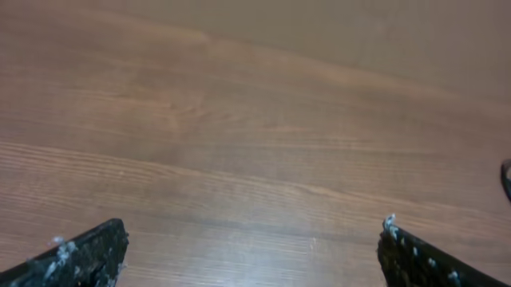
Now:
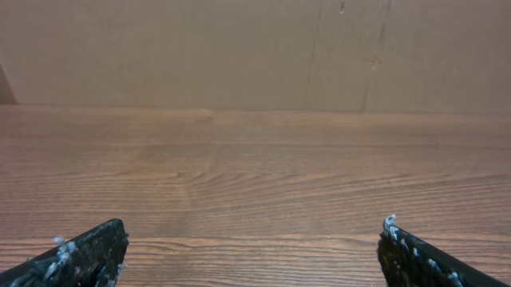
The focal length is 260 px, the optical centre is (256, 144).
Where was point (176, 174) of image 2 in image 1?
[169, 106]
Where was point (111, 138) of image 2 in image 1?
[107, 52]
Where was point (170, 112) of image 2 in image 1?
[167, 31]
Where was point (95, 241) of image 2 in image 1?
on the gripper
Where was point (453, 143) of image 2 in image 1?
[419, 117]
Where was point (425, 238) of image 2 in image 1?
[357, 196]
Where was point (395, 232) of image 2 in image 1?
on the gripper
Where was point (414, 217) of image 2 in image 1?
[357, 178]
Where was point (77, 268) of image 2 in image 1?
on the gripper
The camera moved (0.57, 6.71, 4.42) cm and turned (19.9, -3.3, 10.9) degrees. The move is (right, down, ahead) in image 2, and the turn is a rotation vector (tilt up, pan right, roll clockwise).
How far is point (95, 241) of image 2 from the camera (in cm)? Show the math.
In image 1: it moves with the camera, so can't triangulate
Depth ≈ 7.8 cm
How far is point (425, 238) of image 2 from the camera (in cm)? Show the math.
In image 1: (357, 196)
Lens distortion: small
Without the rotation = (357, 196) rotated by (-19.9, 3.3, -10.9) degrees = (408, 277)
Disparity in y = 277 − 238 = 39 px
Pixels from centre = 277 − 144 = 133 px
Depth = (focal length × move down − pixels from centre × move ahead) ÷ disparity = (260 × 6.71 − 133 × 4.42) ÷ 39 = (1744.6 − 587.86) ÷ 39 = 1156.74 ÷ 39 = 29.7 cm
